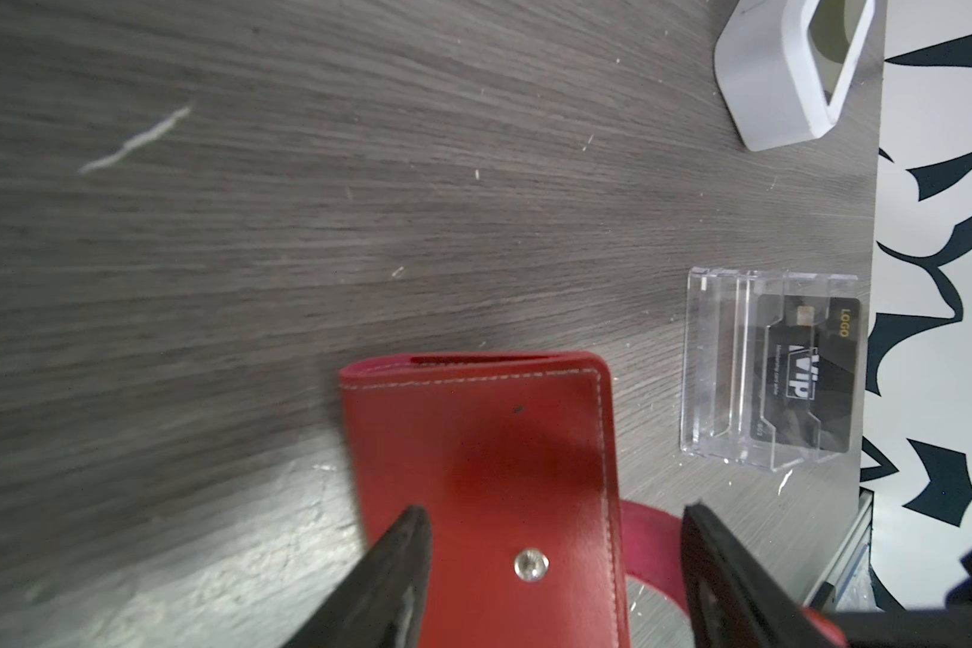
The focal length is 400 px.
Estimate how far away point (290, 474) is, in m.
0.106
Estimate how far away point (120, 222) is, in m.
0.084
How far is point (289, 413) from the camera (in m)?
0.106
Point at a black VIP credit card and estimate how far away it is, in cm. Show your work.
Position in the image: (807, 361)
Opposite edges: (798, 445), (810, 298)
Apparent size = √((810 - 798)² + (445 - 298)²) = 147 px
Physical size ≈ 8.1 cm
Distance = focal length × physical size / apparent size = 400 × 8.1 / 147 = 22.0 cm
